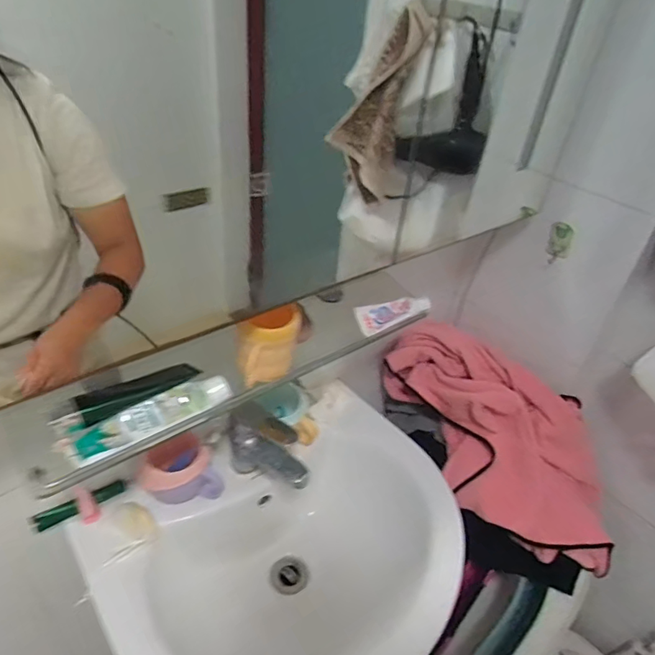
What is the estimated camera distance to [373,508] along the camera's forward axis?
768mm

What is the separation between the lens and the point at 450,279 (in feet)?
3.335

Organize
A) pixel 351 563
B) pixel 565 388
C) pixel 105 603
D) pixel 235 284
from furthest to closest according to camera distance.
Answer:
pixel 235 284 > pixel 565 388 > pixel 351 563 > pixel 105 603

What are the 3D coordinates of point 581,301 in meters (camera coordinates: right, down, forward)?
(0.452, -0.047, 0.871)

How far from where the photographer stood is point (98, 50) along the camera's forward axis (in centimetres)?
153.4

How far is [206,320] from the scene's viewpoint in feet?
7.444

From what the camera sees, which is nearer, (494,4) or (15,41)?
(494,4)

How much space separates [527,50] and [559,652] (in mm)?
1189

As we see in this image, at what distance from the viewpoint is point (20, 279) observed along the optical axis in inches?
29.44

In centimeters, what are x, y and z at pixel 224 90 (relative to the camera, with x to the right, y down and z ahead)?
(-35.0, -80.2, 165.8)

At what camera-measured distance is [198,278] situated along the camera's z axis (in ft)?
7.066

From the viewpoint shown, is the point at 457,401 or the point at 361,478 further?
the point at 457,401

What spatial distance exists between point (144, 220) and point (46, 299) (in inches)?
48.29

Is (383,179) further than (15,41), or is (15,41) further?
(15,41)

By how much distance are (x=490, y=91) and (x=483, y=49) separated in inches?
2.88

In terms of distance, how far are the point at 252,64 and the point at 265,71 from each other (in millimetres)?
60

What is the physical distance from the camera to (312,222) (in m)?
1.765

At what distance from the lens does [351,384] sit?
105.6cm

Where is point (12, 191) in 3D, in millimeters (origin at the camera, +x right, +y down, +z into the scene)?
(-449, -195, 699)

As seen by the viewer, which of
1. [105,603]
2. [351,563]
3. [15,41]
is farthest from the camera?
[15,41]

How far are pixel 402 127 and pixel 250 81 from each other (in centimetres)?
89.6

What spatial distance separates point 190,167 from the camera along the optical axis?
1811 millimetres

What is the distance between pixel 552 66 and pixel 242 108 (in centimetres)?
129.6
